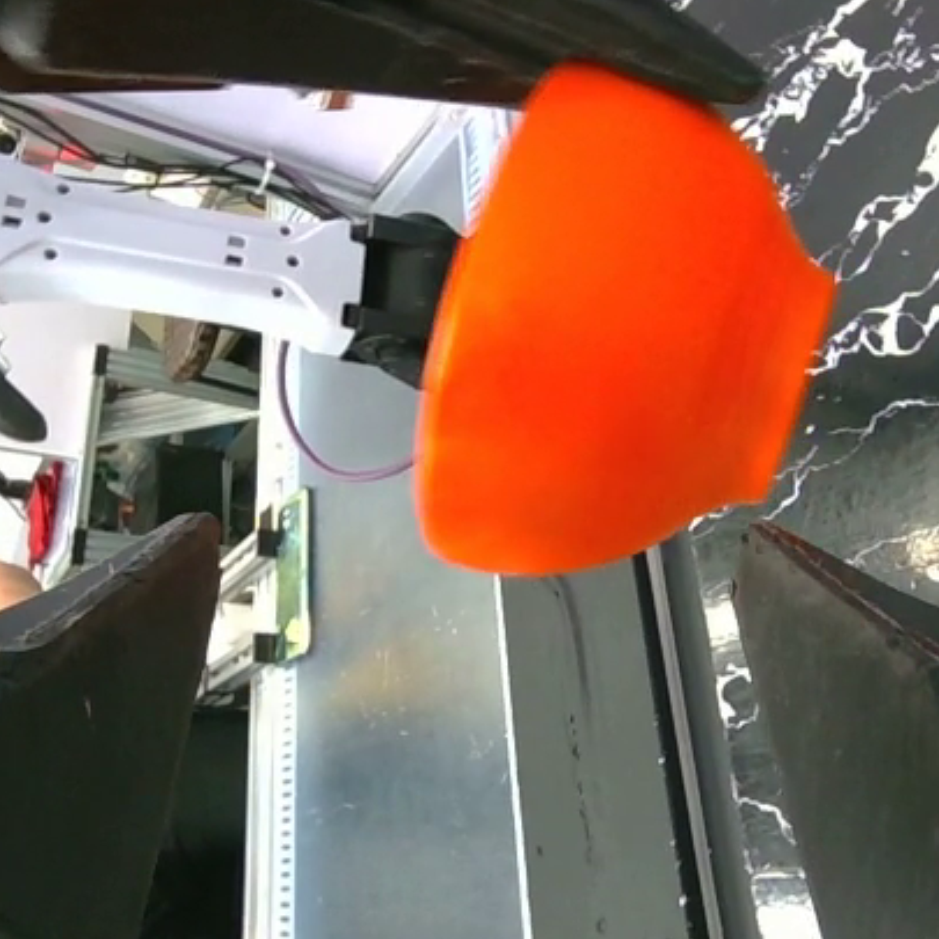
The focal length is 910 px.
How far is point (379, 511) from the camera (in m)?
0.757
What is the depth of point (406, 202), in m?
0.818
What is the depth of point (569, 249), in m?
0.142
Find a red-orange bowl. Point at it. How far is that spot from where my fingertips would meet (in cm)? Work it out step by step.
Where the fingertips would meet: pixel (468, 534), depth: about 14.9 cm
Red-orange bowl: pixel (610, 314), depth: about 14.4 cm
Ahead = object depth - fingertip depth = 14.4 - 14.9 = -0.5 cm
Right of the fingertips: about 2.3 cm
Down from the fingertips: about -3.5 cm
Total distance = sqrt(ahead^2 + right^2 + down^2) = sqrt((-0.5)^2 + 2.3^2 + (-3.5)^2) = 4.2 cm
